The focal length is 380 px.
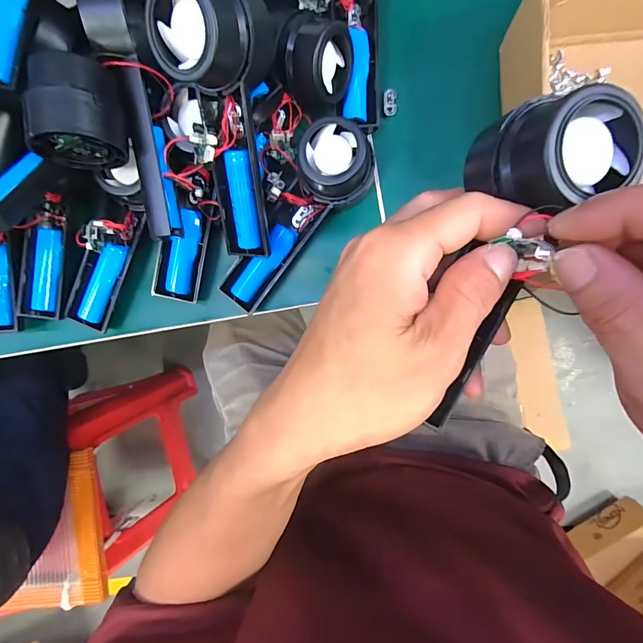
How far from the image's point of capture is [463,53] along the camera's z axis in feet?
0.99

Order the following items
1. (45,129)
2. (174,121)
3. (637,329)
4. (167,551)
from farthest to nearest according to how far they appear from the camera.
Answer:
(174,121) > (167,551) > (45,129) > (637,329)

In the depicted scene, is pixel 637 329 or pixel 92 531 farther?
pixel 92 531

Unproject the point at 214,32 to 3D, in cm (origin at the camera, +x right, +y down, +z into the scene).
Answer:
(-5.6, -15.1, 19.7)

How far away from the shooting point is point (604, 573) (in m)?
0.80

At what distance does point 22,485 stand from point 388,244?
593 mm

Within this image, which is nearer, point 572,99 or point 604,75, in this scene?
point 572,99

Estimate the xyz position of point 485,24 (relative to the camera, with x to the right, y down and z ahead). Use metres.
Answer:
(0.131, -0.236, 0.299)

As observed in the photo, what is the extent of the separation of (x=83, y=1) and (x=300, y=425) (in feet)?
0.87

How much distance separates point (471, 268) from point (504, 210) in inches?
1.14

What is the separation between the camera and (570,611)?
228mm

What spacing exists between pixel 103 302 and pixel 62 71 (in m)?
0.16

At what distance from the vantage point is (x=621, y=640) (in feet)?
0.68

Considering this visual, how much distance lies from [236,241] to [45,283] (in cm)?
17.0

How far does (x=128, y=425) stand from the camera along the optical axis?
757 millimetres

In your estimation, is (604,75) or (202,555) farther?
(604,75)

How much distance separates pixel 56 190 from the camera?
0.31 metres

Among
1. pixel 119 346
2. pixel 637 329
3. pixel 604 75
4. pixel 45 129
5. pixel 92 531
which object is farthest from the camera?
pixel 119 346

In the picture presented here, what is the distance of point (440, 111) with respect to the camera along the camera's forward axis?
0.30 m

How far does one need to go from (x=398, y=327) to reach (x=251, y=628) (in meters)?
0.20

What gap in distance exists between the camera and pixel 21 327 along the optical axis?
1.034 ft

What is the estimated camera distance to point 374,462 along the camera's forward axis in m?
0.37

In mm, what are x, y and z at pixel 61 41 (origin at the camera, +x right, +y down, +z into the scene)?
(-173, -186, 250)
